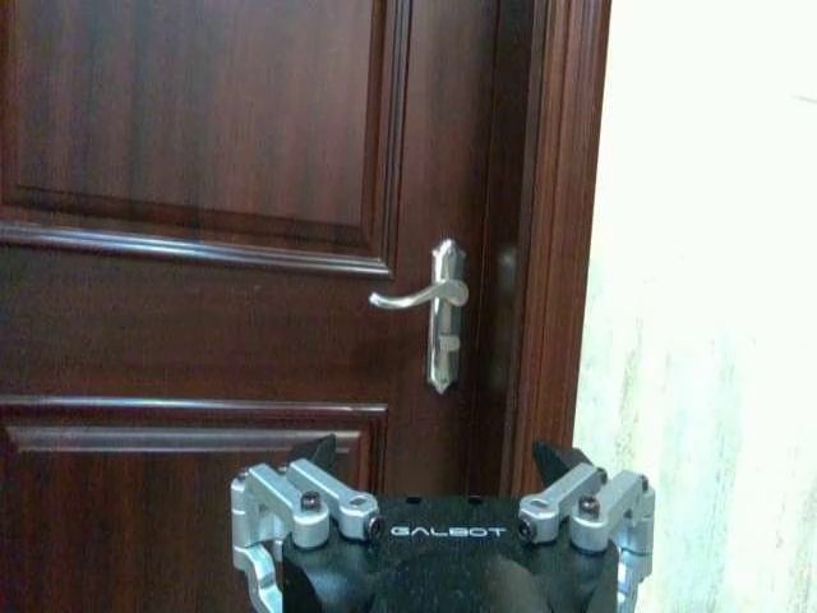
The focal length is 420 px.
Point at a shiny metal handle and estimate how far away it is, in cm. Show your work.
Position in the image: (452, 290)
Endpoints: (369, 298), (467, 292)
Apparent span = √((467 - 369)² + (298 - 292)²) = 98 px
Physical span ≈ 12.3 cm
Depth = focal length · physical span / apparent span = 420 · 12.3 / 98 = 52.7 cm
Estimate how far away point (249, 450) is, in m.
0.49
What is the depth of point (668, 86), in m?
0.48
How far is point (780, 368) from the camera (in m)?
0.54
